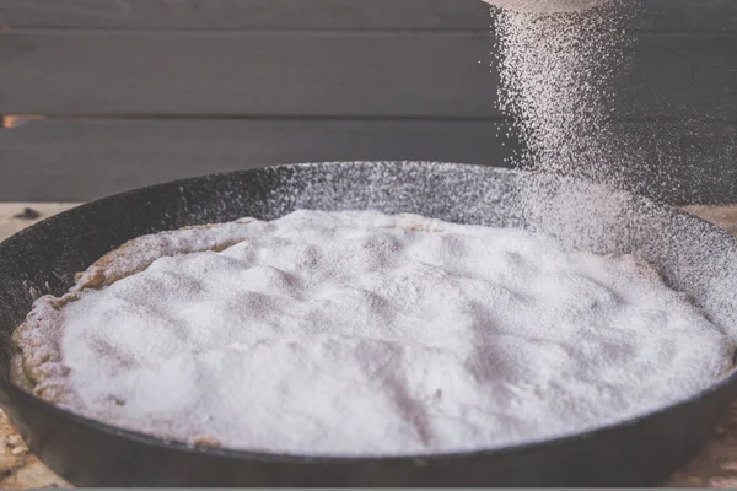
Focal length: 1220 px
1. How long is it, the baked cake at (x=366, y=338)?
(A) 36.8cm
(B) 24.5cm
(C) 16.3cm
B
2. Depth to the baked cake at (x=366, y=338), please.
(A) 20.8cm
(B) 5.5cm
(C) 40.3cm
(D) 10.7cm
C
